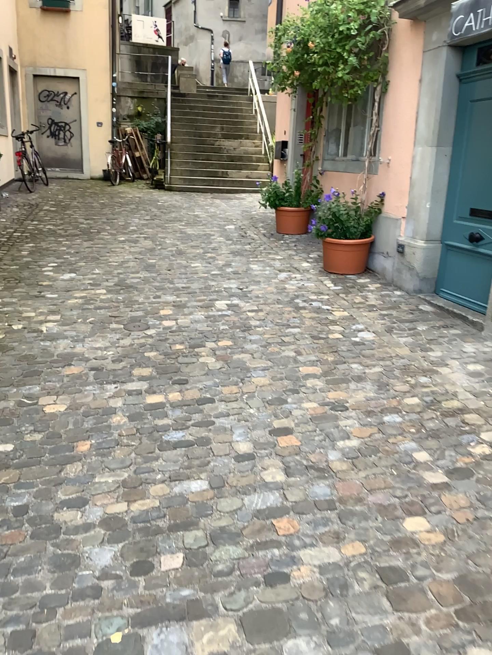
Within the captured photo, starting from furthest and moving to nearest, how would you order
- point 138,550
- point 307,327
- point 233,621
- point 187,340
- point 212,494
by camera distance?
1. point 307,327
2. point 187,340
3. point 212,494
4. point 138,550
5. point 233,621

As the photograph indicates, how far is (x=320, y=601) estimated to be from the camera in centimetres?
175

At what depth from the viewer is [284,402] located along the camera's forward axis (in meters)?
3.02

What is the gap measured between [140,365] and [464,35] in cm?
269

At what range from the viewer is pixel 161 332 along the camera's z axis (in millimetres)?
3895

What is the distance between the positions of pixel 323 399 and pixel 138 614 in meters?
1.62

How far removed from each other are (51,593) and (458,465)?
174 centimetres

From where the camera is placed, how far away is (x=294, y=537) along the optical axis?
203 cm

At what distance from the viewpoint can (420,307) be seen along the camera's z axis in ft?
15.0

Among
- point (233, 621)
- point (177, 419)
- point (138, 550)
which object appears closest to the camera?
point (233, 621)

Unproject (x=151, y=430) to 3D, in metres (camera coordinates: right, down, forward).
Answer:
(-0.47, 0.54, 2.72)

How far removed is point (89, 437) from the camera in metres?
2.64

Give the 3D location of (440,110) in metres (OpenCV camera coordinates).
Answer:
(1.76, -1.90, 4.93)

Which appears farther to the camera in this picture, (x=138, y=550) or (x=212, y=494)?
(x=212, y=494)

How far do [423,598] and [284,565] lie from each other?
46cm

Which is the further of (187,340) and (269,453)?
(187,340)

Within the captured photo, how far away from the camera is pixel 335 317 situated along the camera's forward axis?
4305mm

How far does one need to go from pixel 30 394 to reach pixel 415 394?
7.08 feet

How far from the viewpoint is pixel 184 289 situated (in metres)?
4.86

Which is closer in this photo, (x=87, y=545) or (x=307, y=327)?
(x=87, y=545)

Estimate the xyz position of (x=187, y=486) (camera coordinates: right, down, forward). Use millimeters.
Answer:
(-244, 699, 2305)

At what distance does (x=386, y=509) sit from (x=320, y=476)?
32 cm

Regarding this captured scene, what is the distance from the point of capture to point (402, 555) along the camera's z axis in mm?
1941
